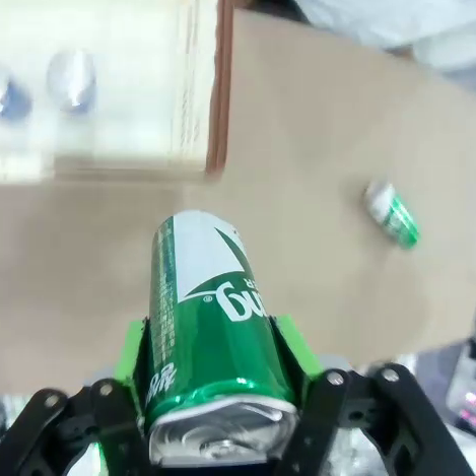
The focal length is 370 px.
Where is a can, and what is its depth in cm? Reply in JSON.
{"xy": [220, 407], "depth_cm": 9.5}
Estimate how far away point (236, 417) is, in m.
0.096
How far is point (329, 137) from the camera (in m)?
0.554
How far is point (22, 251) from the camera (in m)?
0.481
